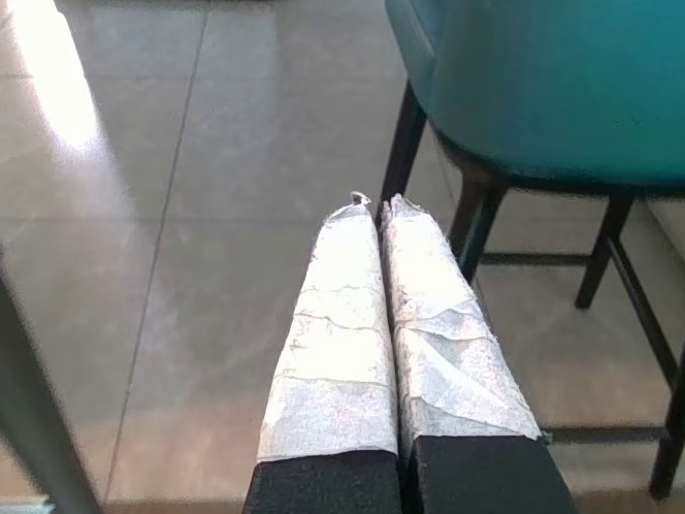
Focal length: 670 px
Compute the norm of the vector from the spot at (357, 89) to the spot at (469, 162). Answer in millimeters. 1216
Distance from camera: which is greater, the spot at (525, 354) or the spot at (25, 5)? spot at (25, 5)
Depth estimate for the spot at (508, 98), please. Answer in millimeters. 515
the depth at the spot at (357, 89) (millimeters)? 1754
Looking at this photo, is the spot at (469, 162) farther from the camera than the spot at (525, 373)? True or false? False
